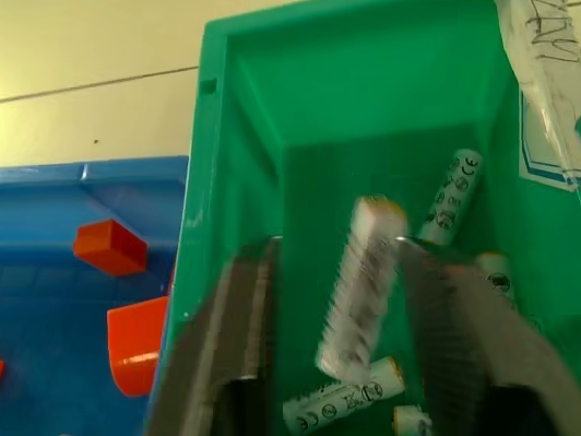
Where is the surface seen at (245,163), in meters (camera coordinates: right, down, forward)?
(-0.018, -0.022, 0.171)

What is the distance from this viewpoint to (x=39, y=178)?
0.614 ft

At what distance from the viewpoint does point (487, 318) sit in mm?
64

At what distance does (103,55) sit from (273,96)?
19.3 cm

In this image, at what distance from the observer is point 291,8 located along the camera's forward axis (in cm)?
16.3

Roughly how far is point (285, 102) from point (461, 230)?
3.78 inches

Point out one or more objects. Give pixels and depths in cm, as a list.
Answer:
- green bin (293, 31): 16.4 cm
- silver battery (359, 293): 12.2 cm

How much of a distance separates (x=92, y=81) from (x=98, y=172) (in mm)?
164

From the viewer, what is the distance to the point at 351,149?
0.21 metres

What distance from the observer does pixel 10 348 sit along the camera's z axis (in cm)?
23.4

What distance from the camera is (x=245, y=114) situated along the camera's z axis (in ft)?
0.58

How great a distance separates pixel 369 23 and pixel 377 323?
10.7cm

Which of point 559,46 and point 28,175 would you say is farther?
point 28,175

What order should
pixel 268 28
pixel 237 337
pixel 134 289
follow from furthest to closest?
1. pixel 134 289
2. pixel 268 28
3. pixel 237 337

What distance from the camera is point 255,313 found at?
0.07 metres

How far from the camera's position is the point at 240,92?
0.17 meters

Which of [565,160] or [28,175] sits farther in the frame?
[28,175]

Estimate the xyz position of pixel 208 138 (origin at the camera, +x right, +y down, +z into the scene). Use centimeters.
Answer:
(-2.9, -2.8, 15.0)
